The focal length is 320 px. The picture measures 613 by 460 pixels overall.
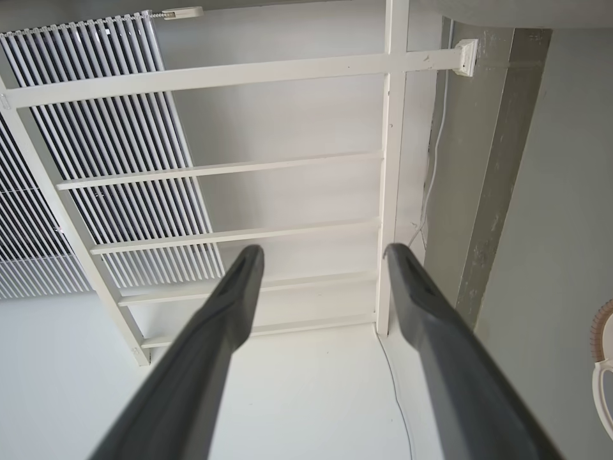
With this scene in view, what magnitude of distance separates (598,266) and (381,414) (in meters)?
0.81

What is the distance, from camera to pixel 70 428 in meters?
1.05

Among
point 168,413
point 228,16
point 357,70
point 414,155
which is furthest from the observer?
point 414,155

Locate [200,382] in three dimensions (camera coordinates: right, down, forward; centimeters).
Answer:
(-2.2, 3.2, 6.5)

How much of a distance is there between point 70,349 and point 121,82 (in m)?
1.00

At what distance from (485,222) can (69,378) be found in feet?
4.66

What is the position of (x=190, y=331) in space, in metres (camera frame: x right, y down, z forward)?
(-0.028, 0.024, 0.076)

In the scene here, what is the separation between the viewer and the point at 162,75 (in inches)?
25.63

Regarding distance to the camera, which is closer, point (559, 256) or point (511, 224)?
point (559, 256)

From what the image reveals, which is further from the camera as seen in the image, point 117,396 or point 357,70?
point 117,396

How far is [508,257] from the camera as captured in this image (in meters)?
0.71

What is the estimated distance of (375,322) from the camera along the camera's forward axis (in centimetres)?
108.6

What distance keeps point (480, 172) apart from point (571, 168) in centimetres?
17.1

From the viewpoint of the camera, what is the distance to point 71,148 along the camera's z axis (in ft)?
2.55

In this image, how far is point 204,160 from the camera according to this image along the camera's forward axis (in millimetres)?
989

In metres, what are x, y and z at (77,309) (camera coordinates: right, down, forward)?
(-0.865, 0.302, 1.187)

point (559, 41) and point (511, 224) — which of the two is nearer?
point (559, 41)

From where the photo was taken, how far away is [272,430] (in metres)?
1.01

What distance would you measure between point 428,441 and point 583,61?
109.2cm

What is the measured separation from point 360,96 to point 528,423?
0.96 meters

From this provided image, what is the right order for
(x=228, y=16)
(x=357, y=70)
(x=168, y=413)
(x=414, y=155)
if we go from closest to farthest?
(x=168, y=413)
(x=357, y=70)
(x=228, y=16)
(x=414, y=155)

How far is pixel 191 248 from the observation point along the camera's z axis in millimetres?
970

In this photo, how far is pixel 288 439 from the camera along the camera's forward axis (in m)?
1.01
